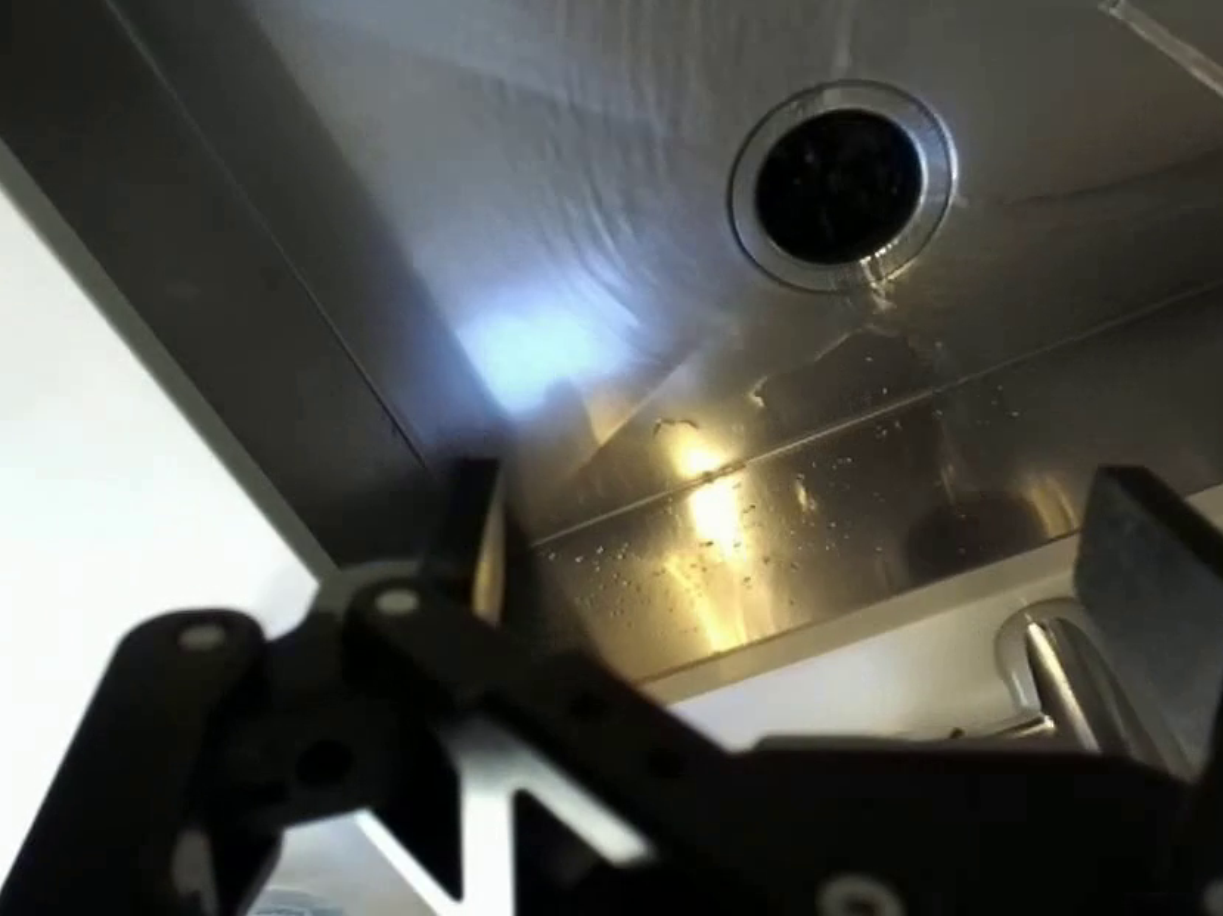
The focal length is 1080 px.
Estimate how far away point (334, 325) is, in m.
0.600
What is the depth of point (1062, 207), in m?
0.565
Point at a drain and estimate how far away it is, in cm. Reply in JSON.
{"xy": [844, 161], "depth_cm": 55.3}
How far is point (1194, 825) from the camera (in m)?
0.077
